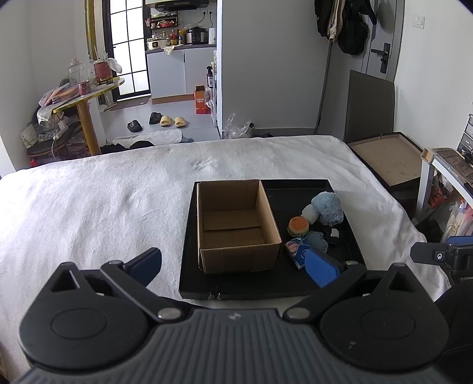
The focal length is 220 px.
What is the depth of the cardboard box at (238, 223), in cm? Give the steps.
Real size: about 20.0 cm
Edges: (237, 180), (240, 271)
Size in pixels = sqrt((240 - 237)^2 + (271 - 180)^2) = 91 px
Distance from the camera = focal length * real size / size in pixels = 220 * 20.0 / 91 = 48.4 cm
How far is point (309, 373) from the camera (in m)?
0.04
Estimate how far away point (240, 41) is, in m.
1.34
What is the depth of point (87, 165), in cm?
76.4
